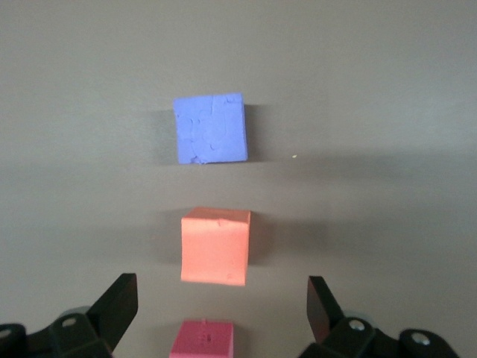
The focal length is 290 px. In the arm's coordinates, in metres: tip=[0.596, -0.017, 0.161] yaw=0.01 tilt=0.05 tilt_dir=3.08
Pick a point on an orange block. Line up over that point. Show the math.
Orange block: at (215, 245)
Where the gripper would land: (235, 241)
Offset right in the image ≈ -0.018 m
Offset up in the image ≈ -0.005 m
Image right, in the arm's axes = (cos(yaw), sin(yaw)) = (cos(0.01), sin(0.01)) = (1.000, 0.010)
Image up, in the arm's axes = (-sin(yaw), cos(yaw)) = (-0.010, 1.000)
Move = offset right × image right + offset up × image up = -0.018 × (1.000, 0.010) + (-0.005) × (-0.010, 1.000) = (-0.018, -0.005) m
New position = tip + move = (0.596, -0.017) + (-0.018, -0.005) = (0.578, -0.022) m
Distance to move = √((-0.018)² + (-0.005)²) = 0.019 m
Lined up to begin with (within 0.02 m)? 0.019 < 0.02, so yes
